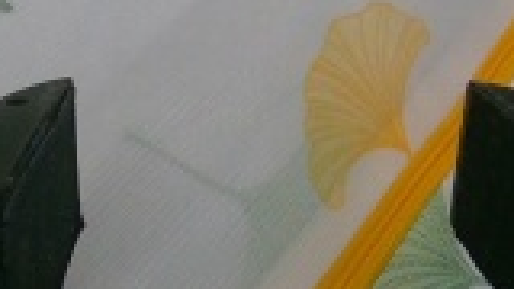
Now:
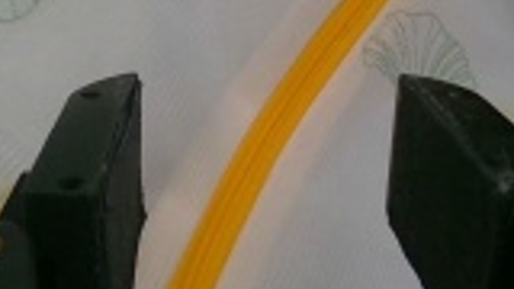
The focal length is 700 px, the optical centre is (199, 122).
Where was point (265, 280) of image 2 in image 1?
out of view
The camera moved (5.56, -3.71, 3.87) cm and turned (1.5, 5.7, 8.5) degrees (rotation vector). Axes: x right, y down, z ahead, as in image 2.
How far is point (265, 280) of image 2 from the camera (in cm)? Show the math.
Match in image 1: out of view, so can't triangulate
Depth by eye ≈ 16.0 cm
